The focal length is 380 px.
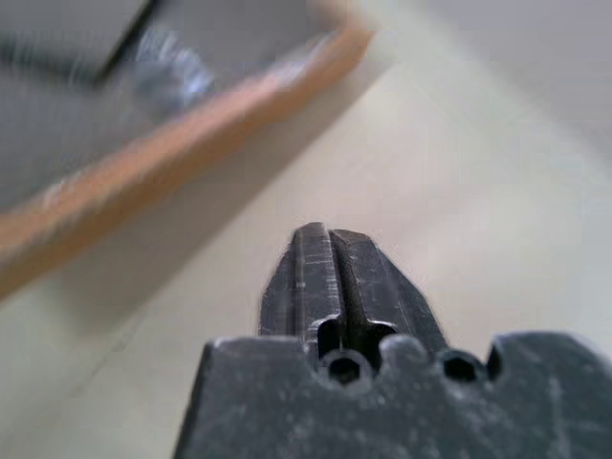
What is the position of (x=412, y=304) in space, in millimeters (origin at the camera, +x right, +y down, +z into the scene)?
(20, 14, 68)

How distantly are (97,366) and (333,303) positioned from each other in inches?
4.30

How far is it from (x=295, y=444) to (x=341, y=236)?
0.169ft

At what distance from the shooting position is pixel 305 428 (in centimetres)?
4.4

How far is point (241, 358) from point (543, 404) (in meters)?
0.04

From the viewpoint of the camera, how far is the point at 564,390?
0.05 meters

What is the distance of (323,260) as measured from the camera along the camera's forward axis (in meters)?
0.08

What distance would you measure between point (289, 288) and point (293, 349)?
2.1 centimetres

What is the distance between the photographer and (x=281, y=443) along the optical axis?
4.2 centimetres

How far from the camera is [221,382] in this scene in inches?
1.88

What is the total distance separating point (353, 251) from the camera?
80 millimetres

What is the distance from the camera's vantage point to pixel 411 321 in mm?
64

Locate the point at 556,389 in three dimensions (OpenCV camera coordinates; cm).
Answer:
(3.3, 2.1, 4.8)

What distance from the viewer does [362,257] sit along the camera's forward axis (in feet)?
0.26

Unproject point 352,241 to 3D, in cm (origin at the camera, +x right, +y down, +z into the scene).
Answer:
(1.2, 0.3, 8.5)

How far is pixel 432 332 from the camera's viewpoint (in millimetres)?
63

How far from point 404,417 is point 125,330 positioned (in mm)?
121
